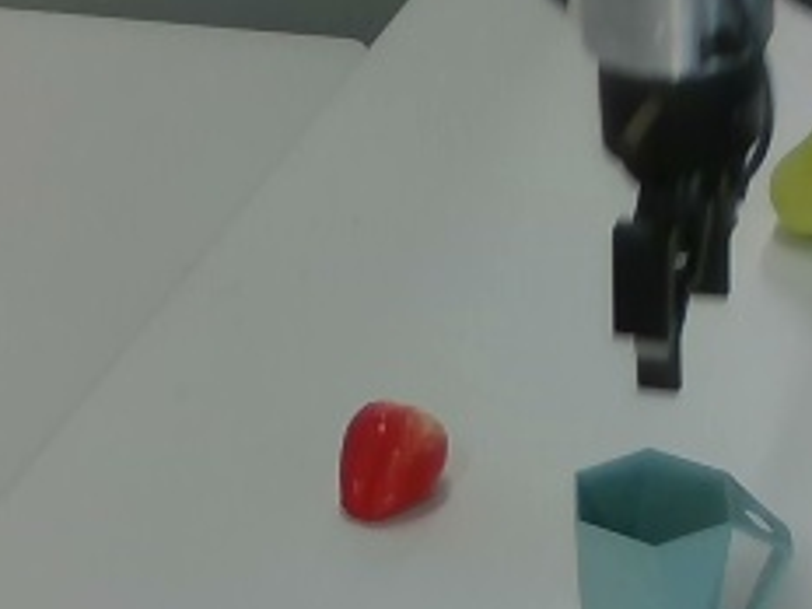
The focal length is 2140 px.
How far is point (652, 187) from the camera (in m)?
0.99
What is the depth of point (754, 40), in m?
0.95
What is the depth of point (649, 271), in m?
0.99
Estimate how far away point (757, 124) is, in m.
0.99
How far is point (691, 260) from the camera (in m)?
1.01
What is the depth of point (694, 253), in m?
1.01
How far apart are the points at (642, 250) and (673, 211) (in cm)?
3.0
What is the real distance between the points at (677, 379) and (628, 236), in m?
0.09
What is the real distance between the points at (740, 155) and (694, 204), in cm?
3.5
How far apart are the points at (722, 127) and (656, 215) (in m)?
0.05
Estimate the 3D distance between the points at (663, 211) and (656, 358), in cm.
7.4
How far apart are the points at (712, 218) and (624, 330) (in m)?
0.07
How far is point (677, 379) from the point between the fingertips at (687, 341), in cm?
5.1
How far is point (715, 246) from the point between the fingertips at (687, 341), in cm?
5.3
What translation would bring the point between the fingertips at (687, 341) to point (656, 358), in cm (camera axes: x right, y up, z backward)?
-2.4, -1.3, 5.6
